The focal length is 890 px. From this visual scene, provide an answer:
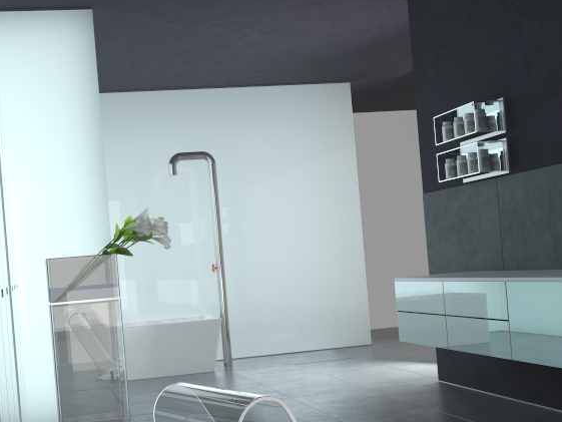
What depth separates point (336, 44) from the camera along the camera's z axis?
1066 centimetres

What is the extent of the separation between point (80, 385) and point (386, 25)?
5.28m

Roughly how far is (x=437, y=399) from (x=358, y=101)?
7.77 m

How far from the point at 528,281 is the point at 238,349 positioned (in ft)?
22.7

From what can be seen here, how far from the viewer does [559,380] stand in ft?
22.6

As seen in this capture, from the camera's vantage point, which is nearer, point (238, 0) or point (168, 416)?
point (168, 416)

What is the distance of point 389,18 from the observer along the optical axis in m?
9.72

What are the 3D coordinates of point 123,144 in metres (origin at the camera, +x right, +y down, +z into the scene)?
(-2.14, -0.90, 12.02)

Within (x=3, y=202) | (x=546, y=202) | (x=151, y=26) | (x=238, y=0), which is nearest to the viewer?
(x=3, y=202)

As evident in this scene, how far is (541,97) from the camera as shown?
22.8ft

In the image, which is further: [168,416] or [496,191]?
[496,191]

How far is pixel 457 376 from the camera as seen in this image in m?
8.49

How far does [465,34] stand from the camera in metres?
8.01

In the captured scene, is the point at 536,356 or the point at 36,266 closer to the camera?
the point at 536,356

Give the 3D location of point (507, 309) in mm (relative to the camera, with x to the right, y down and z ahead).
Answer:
(1521, 667, 6114)

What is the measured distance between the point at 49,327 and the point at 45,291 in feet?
1.08

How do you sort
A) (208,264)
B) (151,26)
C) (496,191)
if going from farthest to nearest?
(208,264)
(151,26)
(496,191)

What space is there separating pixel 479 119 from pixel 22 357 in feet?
13.5

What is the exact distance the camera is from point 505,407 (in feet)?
23.7

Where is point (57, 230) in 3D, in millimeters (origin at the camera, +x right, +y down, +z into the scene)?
(-2033, 171, 7962)

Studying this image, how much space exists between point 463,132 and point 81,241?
11.5ft

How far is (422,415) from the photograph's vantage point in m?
7.10

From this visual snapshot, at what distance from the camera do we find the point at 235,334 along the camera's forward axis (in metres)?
12.3
